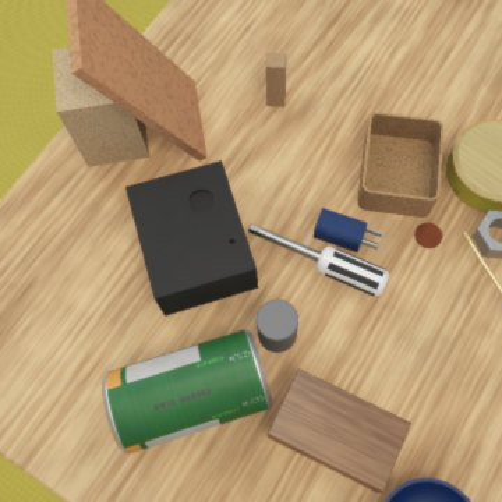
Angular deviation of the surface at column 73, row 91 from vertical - 90°
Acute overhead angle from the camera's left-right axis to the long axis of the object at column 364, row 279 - 25°
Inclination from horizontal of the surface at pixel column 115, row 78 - 64°
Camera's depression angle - 69°
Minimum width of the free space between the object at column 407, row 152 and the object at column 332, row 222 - 0.021 m
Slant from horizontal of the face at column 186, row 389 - 9°
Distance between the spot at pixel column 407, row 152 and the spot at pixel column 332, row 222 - 0.117 m
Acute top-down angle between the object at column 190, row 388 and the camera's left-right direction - 17°
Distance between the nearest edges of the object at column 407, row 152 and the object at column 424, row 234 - 0.006 m
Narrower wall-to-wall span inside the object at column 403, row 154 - 0.064 m
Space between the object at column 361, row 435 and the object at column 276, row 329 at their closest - 0.023 m
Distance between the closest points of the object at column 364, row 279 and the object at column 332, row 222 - 0.006 m
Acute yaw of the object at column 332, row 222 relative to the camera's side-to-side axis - 21°
